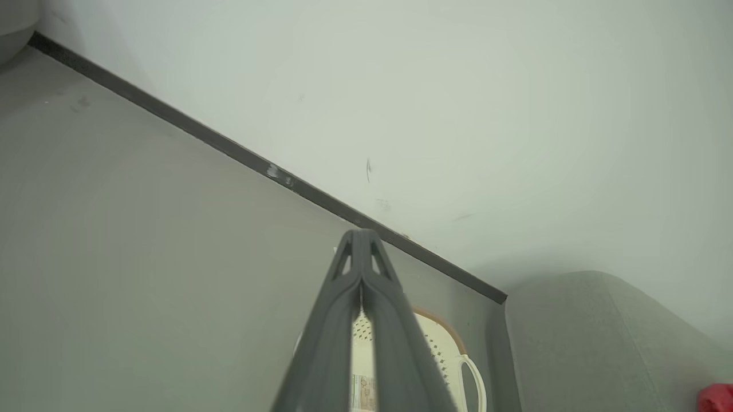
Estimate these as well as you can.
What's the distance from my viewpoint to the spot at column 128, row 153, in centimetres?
55.4

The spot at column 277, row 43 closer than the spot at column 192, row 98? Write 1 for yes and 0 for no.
1

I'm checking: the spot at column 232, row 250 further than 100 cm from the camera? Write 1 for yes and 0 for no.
0

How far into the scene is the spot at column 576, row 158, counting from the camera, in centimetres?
51.7

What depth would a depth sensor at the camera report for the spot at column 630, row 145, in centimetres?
47.9

